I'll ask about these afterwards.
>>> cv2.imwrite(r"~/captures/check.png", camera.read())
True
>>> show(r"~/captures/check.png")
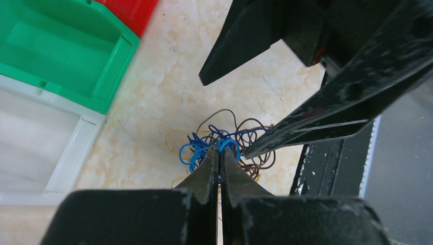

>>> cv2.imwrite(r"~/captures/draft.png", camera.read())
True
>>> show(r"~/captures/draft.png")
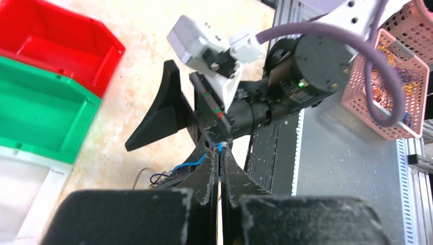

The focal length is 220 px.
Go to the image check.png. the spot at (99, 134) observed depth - 12.4 inches
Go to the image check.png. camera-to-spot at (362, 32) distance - 4.4 inches
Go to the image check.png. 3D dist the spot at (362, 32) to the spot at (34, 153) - 14.9 inches
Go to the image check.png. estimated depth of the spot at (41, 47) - 12.3 inches
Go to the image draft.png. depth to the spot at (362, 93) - 22.2 inches
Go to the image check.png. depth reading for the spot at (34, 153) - 11.5 inches
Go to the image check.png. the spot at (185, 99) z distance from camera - 13.8 inches
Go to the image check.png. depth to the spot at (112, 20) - 10.9 inches
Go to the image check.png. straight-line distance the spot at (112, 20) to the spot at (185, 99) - 5.6 inches
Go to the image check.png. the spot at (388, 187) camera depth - 15.7 inches
